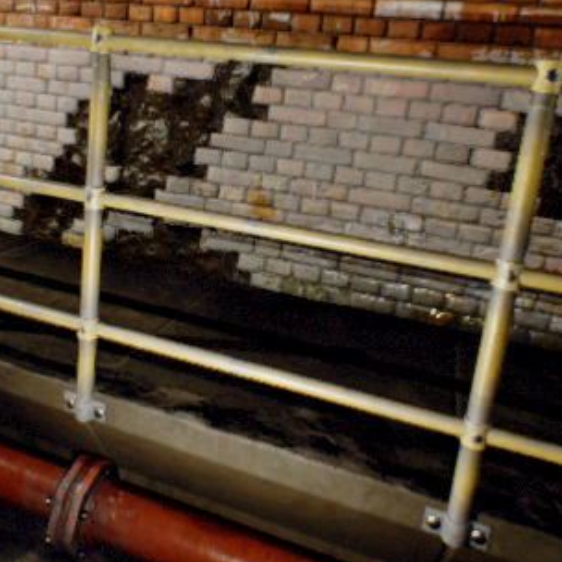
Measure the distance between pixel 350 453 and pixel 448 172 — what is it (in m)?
1.50

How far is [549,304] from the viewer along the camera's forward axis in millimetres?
2995

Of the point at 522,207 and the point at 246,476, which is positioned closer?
the point at 522,207

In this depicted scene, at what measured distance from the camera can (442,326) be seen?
3.16 m

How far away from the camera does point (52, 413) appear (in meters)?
2.26

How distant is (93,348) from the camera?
6.73 feet

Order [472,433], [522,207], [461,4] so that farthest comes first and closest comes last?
[461,4] > [472,433] > [522,207]

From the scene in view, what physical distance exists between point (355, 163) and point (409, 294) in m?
0.73

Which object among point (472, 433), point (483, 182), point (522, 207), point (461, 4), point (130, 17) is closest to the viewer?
point (522, 207)

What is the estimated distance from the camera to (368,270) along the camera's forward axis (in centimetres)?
317

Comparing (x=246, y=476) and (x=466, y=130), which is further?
(x=466, y=130)

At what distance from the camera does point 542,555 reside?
1846mm

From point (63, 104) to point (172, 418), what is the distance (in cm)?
219

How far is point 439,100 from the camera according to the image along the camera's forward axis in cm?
281

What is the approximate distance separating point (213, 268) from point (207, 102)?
3.11 ft

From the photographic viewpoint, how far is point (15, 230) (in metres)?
3.67

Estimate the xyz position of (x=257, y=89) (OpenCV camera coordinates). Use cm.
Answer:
(-13, -101, 299)

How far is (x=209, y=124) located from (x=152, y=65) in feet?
1.54

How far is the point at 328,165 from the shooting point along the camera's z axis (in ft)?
10.0

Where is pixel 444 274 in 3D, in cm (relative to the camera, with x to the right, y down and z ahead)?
(80, -6, 308)

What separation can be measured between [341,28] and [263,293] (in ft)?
4.70

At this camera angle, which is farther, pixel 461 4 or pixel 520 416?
pixel 461 4

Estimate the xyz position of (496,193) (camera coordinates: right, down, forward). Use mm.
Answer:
(993, -432, 2860)
